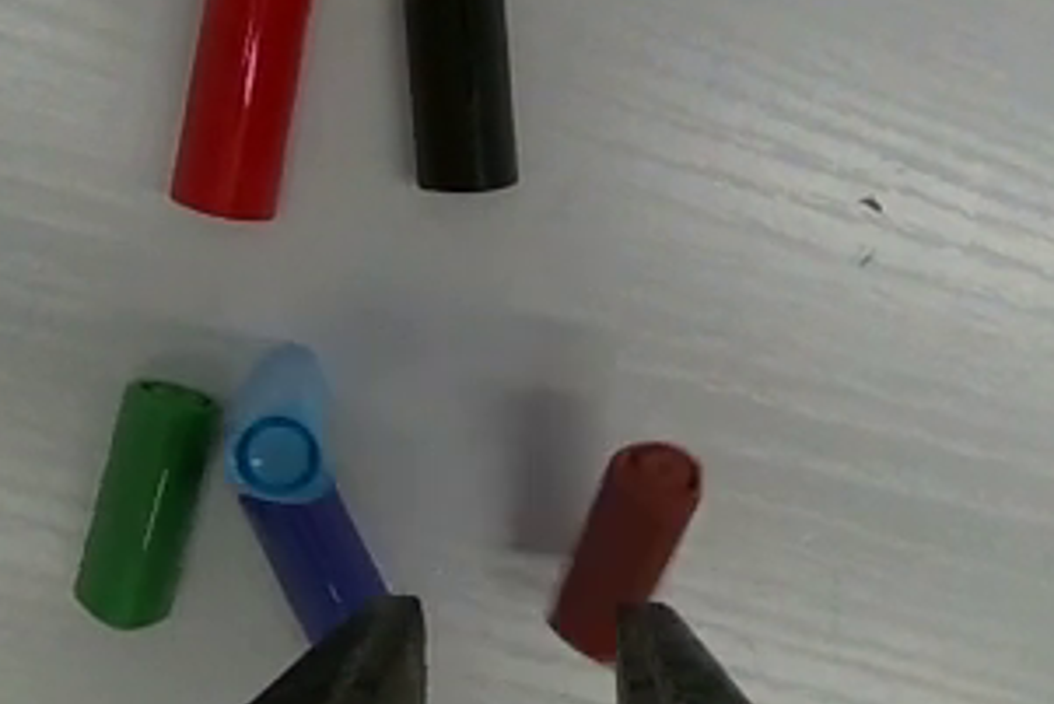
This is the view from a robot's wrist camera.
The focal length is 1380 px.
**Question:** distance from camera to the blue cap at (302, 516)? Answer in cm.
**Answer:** 17.8cm

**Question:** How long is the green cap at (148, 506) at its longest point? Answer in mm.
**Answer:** 32mm

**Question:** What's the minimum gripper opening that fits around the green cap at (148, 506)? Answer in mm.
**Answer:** 12mm

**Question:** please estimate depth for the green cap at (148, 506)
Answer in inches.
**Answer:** 6.7in

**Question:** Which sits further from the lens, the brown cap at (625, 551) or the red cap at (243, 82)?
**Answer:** the brown cap

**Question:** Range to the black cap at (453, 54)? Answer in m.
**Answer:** 0.163m

